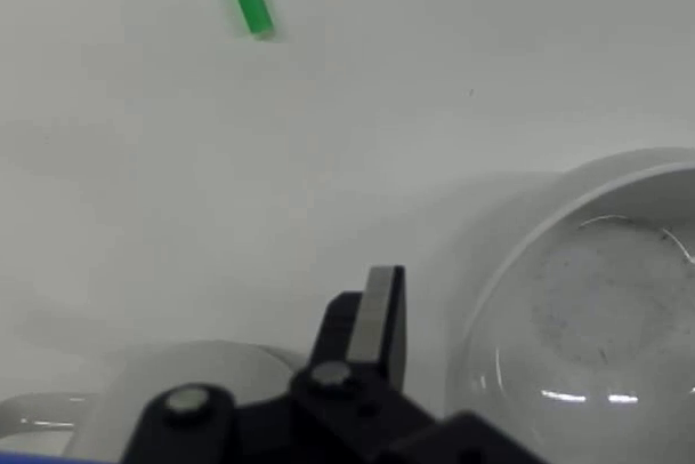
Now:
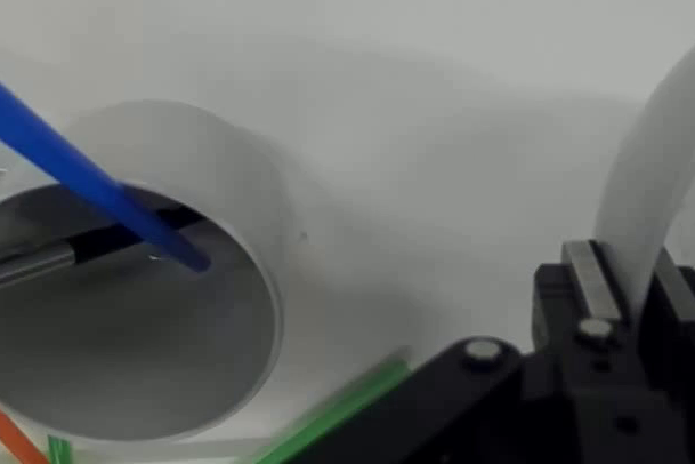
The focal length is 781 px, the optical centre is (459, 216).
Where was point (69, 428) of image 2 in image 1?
out of view
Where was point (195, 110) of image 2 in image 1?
[233, 340]
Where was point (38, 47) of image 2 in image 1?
[82, 302]
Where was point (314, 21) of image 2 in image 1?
[338, 244]
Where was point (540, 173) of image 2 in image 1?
[569, 352]
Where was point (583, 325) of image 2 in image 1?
on the gripper
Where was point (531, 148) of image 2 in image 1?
[557, 330]
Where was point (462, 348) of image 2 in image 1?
on the gripper
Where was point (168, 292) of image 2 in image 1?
out of view
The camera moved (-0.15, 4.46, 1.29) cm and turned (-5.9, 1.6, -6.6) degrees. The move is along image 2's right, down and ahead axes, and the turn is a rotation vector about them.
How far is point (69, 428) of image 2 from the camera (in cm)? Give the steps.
In image 1: out of view, so can't triangulate
Estimated depth ≈ 23.6 cm
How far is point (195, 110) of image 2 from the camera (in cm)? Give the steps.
In image 1: (233, 340)
Lens distortion: small
With the camera's turn undone = (233, 340) rotated by (5.9, -1.6, 6.6) degrees = (203, 232)
Disparity in y = 232 - 110 = 122 px
Pixels from centre = 232 - 216 = 16 px
Depth = (focal length * move down - pixels from centre * move ahead) / disparity = (781 * 4.46 - 16 * 1.29) / 122 = (3483.26 - 20.64) / 122 = 3462.62 / 122 = 28.4 cm
